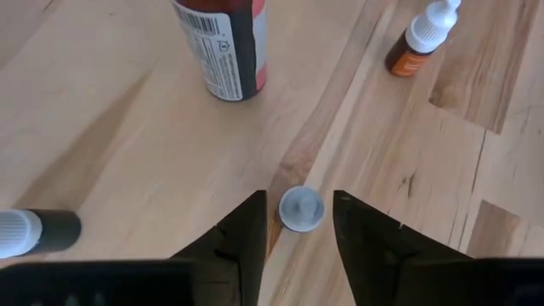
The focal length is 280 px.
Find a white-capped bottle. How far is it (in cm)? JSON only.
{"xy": [303, 208], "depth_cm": 13.3}
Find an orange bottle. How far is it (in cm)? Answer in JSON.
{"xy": [419, 41], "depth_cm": 13.3}
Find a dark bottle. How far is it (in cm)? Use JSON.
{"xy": [34, 231], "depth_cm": 10.6}
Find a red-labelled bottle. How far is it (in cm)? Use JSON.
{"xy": [223, 44], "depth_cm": 10.4}
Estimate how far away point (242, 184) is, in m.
0.143
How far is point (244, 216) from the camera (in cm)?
8.1
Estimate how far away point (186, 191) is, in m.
0.140
